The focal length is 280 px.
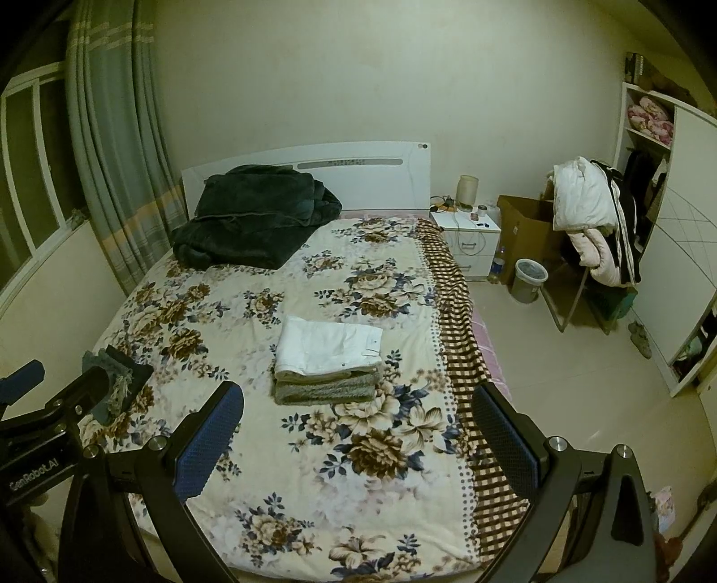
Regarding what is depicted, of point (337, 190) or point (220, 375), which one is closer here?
point (220, 375)

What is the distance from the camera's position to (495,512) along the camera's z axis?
0.449 meters

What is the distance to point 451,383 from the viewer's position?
2.406 ft

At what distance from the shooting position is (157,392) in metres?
0.667

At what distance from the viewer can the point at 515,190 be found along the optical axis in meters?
1.674

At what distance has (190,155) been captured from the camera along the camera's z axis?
4.312 ft

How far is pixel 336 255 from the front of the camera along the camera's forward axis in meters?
1.257

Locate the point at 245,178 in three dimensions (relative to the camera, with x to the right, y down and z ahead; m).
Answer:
(-0.673, -0.682, 1.271)

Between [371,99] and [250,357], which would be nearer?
[250,357]

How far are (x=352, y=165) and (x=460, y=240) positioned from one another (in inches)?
31.88

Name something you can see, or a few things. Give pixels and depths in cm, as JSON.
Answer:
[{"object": "lamp", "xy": [467, 190], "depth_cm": 164.5}, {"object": "white nightstand", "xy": [468, 242], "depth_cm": 160.2}, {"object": "cardboard box", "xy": [524, 233], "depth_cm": 150.5}, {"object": "waste bin", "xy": [529, 280], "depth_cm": 151.6}]

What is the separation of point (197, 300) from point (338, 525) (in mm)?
1007

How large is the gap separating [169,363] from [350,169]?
1.417 metres

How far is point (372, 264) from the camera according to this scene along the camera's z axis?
119.4 centimetres

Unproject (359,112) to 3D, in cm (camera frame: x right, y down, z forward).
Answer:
(-5.0, -111.4, 131.3)

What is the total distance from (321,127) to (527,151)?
140.6 cm

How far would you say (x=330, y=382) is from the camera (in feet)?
2.208

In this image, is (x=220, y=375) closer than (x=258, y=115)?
Yes
